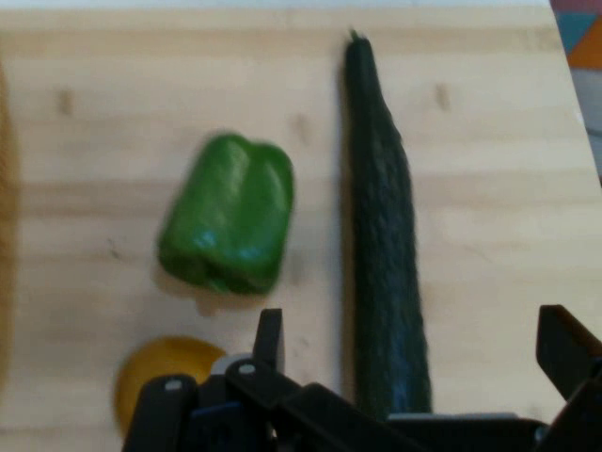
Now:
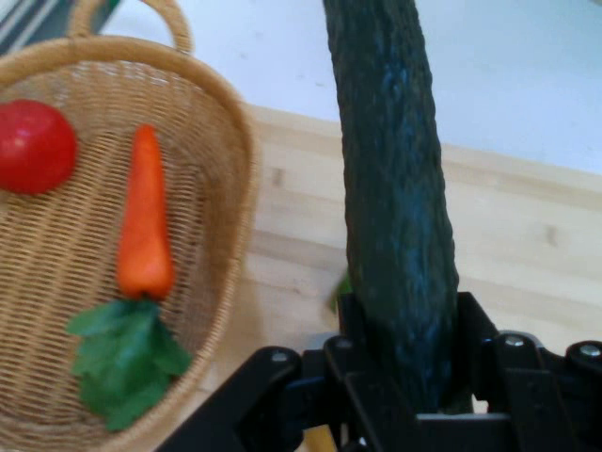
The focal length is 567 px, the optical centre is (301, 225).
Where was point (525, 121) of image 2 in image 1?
out of view
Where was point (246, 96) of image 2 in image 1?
out of view
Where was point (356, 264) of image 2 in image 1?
moved
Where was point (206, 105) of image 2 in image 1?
out of view
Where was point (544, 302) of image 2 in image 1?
[445, 187]
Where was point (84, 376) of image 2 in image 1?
out of view
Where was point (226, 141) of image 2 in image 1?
out of view
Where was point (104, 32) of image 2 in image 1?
out of view
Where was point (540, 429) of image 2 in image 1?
on the gripper
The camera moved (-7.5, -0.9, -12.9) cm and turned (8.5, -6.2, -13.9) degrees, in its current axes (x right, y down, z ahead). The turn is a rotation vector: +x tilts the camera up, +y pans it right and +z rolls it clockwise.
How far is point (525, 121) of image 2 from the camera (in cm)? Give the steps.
Match in image 1: out of view, so can't triangulate
Estimated depth: about 59.9 cm
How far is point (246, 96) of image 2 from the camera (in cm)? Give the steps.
Match in image 1: out of view, so can't triangulate
Estimated depth: about 59.5 cm
